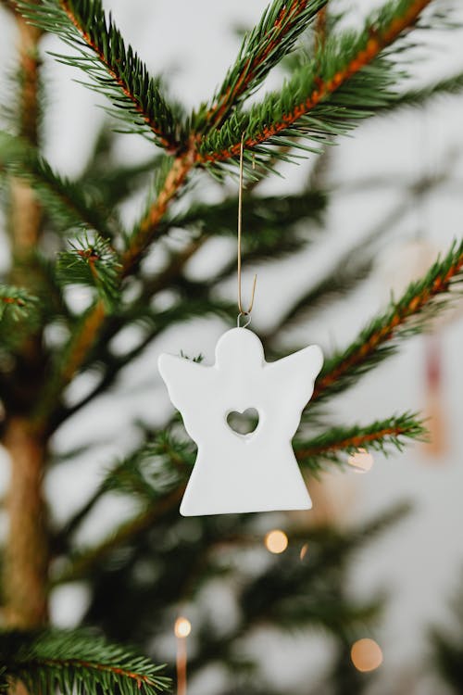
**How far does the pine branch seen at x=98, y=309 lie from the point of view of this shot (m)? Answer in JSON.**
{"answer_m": 0.343}

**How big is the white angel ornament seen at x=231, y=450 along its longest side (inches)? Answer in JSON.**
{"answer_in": 2.4}

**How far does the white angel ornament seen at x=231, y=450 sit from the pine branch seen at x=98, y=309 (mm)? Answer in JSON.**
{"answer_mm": 73}

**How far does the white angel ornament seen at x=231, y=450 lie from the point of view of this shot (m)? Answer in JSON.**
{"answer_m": 0.320}

